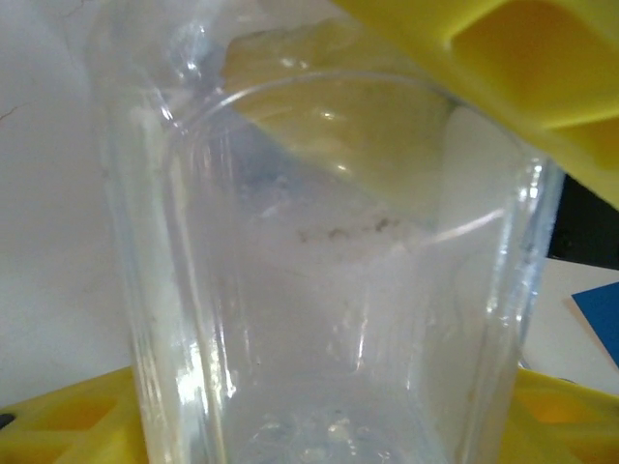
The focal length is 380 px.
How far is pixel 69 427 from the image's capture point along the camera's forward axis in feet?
0.22

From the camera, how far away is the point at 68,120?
289mm

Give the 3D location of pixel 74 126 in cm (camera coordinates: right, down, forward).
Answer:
(-18.2, -8.1, 29.1)

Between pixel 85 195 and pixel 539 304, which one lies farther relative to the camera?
pixel 539 304

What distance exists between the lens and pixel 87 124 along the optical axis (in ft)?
0.98

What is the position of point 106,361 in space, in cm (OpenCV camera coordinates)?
(-13.0, 8.3, 24.0)

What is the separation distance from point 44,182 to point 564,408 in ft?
1.00

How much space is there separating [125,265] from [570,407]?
0.915 feet

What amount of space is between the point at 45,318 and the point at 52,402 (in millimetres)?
197

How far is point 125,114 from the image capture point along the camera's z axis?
0.30m

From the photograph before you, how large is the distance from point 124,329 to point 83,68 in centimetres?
22.3

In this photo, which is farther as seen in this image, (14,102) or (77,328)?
(14,102)

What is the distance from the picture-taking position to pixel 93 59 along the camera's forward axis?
0.33 metres

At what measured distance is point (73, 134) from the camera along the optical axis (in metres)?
0.29

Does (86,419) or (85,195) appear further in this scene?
(85,195)

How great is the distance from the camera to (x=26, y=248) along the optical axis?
9.31 inches

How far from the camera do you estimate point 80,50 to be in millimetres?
322

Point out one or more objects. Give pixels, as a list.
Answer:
- clear bottle [319,291]
